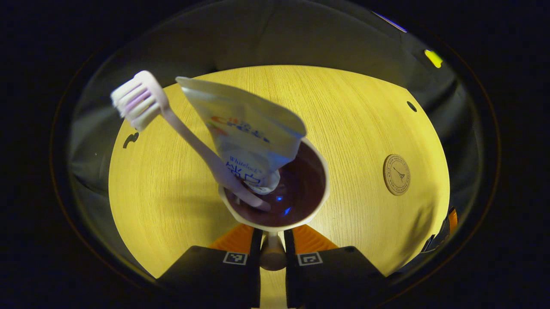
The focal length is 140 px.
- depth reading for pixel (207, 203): 181 millimeters.
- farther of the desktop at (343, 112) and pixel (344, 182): The desktop at (343, 112).
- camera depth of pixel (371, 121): 238 millimeters.
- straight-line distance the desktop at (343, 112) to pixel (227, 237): 293 millimeters.
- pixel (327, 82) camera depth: 271 millimeters.
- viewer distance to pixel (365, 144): 219 millimeters.
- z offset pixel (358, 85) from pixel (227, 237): 197 millimeters.
